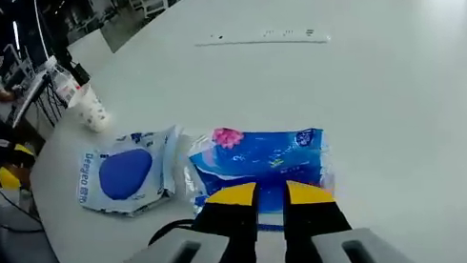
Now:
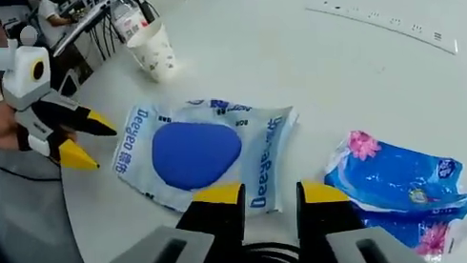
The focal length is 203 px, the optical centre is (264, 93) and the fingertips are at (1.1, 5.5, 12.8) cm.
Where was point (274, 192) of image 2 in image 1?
[164, 182]
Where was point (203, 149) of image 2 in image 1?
[130, 167]
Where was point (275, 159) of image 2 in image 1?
[167, 161]
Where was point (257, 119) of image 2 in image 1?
[158, 138]
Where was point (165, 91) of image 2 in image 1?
[102, 137]
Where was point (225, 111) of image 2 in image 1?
[140, 139]
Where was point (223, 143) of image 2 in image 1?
[141, 160]
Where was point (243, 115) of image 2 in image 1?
[149, 139]
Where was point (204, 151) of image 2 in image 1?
[130, 168]
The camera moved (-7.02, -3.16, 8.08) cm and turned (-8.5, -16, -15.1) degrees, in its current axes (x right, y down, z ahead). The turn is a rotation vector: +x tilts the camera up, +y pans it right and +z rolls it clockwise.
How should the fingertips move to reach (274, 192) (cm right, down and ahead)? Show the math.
Same point in image 1: (164, 182)
Lens distortion: significant, but it mostly cancels in the depth
Corrected for the turn = (164, 182) rotated by (8.5, 16, 15.1) degrees = (217, 124)
Parallax in y = 124 - 192 = -68 px
Pixels from centre = 124 - 93 = 31 px
Depth = (focal length * move down - pixels from centre * move ahead) / parallax = (203 * (-3.16) - 31 * 8.08) / (-68) = (-641.48 - 250.48) / (-68) = -891.96 / (-68) = 13.1 cm
Right of the camera ~ 0.6 cm
Down from the camera ~ 7.1 cm
From the fingertips = (right, down, depth) - fingertips = (0.6, 7.1, 13.1) - (1.1, 5.5, 12.8) = (-0.5, 1.6, 0.3) cm
Between the fingers? maybe
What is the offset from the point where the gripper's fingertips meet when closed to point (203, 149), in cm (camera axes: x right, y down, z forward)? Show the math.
Same point in image 1: (130, 167)
Lens distortion: too large to triangulate
Depth by eye ~ 18.4 cm
Right of the camera ~ -5.9 cm
Down from the camera ~ 5.4 cm
From the fingertips = (right, down, depth) - fingertips = (-5.9, 5.4, 18.4) - (1.1, 5.5, 12.8) = (-7.0, -0.1, 5.6) cm
Between the fingers? no
